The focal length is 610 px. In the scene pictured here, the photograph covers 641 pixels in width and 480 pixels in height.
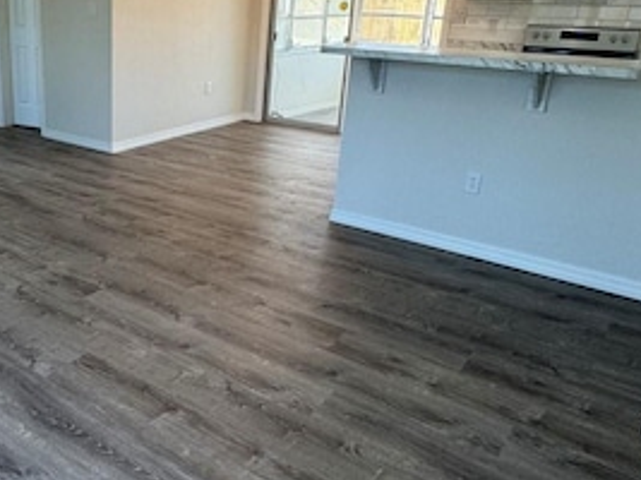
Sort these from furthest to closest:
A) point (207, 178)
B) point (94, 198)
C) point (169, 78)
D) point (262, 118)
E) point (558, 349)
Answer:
point (262, 118)
point (169, 78)
point (207, 178)
point (94, 198)
point (558, 349)

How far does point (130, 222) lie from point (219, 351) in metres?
1.55

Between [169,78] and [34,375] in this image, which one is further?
[169,78]

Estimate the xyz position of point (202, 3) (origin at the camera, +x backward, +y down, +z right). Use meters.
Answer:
(-5.83, -2.36, -1.19)

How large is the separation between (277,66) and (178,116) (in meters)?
1.52

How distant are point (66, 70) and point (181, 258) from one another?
291 cm

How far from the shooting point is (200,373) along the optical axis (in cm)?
236

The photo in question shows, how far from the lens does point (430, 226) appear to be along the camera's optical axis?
3.89 meters

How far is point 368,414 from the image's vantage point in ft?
7.61

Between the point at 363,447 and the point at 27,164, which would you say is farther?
the point at 27,164

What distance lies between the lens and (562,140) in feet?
11.3

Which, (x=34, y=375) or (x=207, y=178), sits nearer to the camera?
(x=34, y=375)

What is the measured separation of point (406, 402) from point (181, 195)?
8.14 feet

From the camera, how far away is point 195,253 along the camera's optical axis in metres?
3.41

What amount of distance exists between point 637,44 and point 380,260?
2.95m

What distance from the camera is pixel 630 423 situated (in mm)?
2535

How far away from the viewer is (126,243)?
340 cm

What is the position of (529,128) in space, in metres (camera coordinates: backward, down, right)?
(-3.49, -0.59, 0.98)

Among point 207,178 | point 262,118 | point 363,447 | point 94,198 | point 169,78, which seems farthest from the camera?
point 262,118

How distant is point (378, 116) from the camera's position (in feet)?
12.5

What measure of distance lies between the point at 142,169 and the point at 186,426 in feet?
10.5

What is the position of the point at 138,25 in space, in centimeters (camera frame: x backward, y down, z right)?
(-506, -191, -162)

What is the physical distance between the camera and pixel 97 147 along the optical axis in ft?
17.2
